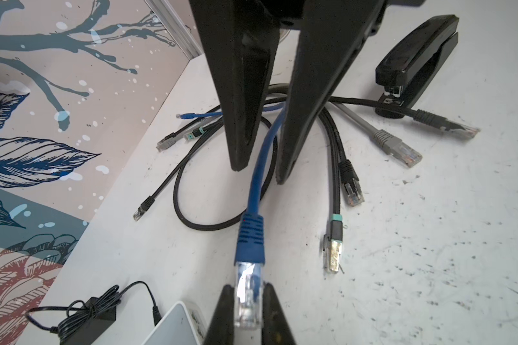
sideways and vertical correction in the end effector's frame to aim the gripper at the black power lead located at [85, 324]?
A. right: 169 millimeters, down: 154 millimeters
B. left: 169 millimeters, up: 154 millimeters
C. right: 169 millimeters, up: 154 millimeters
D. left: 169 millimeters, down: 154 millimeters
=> D.
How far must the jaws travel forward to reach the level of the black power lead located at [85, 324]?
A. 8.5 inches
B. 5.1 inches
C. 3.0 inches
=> C.
